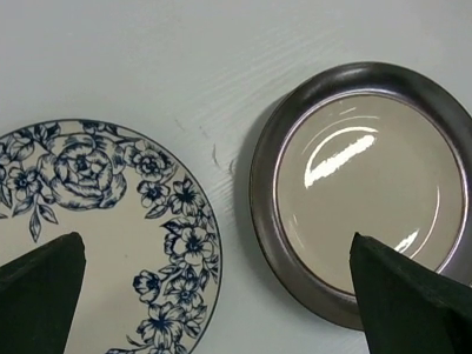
(1) Assuming x increases rightward, does the blue floral plate at (94, 179) have a larger x-coordinate than the image's centre pixel?
Solution: No.
(2) Pushing the grey-rimmed plate at (371, 79) from its right side in the image, would it travel toward the edge or the middle of the photo?
Solution: The middle.
